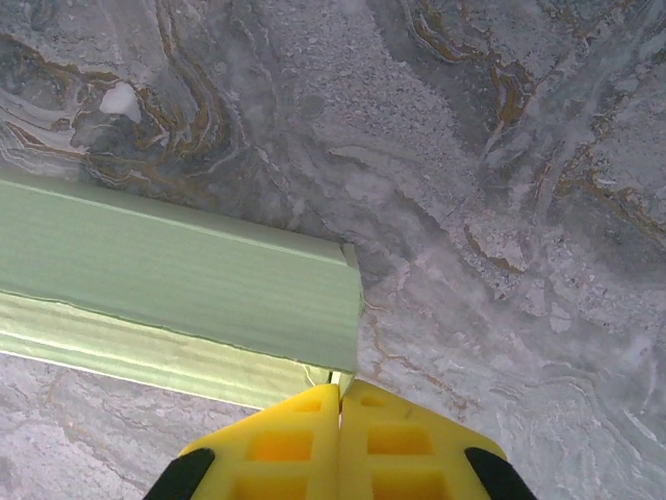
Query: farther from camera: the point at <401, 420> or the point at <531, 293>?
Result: point at <531, 293>
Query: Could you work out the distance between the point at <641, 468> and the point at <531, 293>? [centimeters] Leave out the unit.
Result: 11.9
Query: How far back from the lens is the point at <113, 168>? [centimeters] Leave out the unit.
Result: 21.0
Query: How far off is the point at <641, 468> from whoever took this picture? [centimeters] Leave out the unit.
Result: 22.5
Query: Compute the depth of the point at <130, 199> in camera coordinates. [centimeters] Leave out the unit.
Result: 20.5
